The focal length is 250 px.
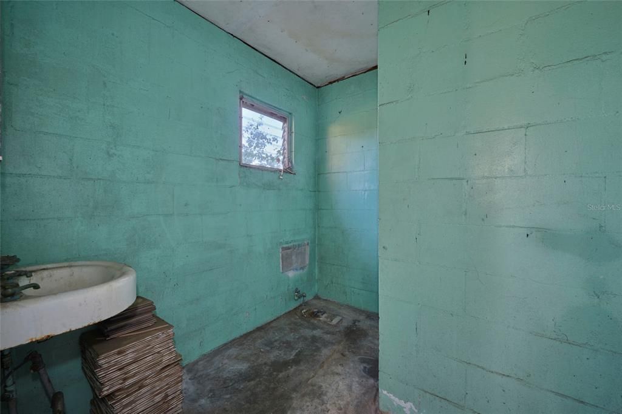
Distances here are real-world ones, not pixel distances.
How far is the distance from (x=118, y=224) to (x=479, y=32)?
7.81 feet

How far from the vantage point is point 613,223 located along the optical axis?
1.00m

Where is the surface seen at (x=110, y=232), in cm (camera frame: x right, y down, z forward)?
(-129, 17, 160)

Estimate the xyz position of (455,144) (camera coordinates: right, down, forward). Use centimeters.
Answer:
(78, -33, 133)

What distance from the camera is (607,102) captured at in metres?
1.01

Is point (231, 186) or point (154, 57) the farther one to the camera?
point (231, 186)

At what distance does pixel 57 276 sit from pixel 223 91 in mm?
1771

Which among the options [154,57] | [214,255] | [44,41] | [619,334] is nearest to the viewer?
[619,334]

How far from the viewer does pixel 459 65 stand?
1313 millimetres

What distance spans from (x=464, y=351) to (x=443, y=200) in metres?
0.81

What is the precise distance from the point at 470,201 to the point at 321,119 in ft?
8.16

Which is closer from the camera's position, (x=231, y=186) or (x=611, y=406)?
(x=611, y=406)

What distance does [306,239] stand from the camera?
3262 mm

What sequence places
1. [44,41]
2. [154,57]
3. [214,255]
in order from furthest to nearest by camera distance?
[214,255], [154,57], [44,41]

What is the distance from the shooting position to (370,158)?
118 inches

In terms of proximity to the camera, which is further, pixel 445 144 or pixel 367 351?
pixel 367 351

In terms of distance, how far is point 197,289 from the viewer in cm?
206

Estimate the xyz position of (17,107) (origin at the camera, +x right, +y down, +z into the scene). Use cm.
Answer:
(-151, -51, 128)

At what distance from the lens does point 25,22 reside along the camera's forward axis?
4.28ft

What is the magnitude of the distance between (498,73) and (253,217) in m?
2.15

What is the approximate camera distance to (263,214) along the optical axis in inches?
104

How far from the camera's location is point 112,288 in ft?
3.22

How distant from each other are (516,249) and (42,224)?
2.47m
